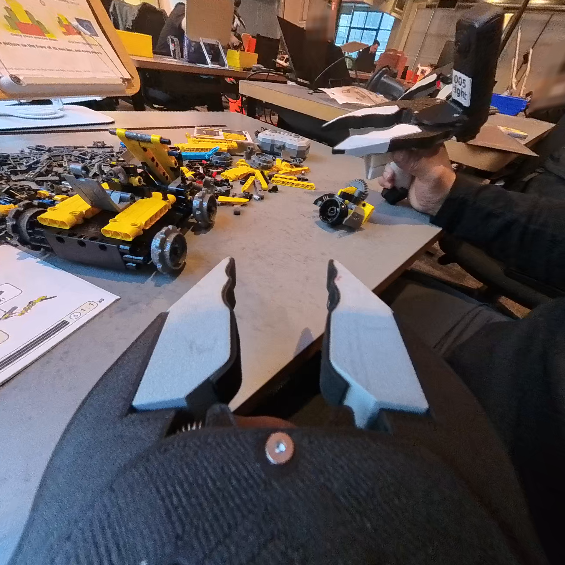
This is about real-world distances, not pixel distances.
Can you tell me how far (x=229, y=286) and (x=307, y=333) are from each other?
3.64 inches

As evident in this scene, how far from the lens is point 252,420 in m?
0.11

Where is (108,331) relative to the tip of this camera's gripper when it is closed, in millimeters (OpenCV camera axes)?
(-117, 48, 7)

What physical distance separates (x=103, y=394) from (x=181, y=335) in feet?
0.08

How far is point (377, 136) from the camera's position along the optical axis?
276mm

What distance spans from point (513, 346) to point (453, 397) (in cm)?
18.8

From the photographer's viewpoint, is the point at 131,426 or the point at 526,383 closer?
the point at 131,426

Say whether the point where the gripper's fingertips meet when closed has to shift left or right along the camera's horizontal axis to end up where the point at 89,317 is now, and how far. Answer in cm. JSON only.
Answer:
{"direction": "left", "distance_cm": 13.3}

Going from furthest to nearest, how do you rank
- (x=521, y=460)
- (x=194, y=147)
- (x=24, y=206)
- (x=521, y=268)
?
(x=194, y=147), (x=521, y=268), (x=24, y=206), (x=521, y=460)

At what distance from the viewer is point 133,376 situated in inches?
2.69

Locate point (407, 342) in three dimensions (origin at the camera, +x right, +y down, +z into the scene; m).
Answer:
(0.042, 0.020, 0.079)

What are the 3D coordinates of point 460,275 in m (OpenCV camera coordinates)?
(1.102, -0.045, 1.471)

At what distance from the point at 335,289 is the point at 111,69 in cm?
65.9

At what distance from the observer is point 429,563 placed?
1.45 inches

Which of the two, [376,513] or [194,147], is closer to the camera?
[376,513]

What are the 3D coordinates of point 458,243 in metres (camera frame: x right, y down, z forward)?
(0.618, -0.137, 0.830)

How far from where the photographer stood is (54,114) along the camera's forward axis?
47.0 cm

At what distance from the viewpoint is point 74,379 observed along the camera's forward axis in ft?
0.44

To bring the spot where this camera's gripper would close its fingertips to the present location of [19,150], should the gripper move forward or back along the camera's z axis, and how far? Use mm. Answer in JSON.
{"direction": "forward", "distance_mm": 198}

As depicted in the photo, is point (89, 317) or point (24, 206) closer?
point (89, 317)

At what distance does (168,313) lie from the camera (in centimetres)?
9.1

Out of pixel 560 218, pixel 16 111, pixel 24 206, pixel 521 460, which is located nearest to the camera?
pixel 521 460

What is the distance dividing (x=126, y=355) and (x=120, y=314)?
0.12 m

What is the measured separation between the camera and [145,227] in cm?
19.2

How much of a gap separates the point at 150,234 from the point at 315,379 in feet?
0.60

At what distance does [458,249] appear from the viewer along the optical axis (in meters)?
0.83

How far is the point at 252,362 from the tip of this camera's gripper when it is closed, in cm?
7.1
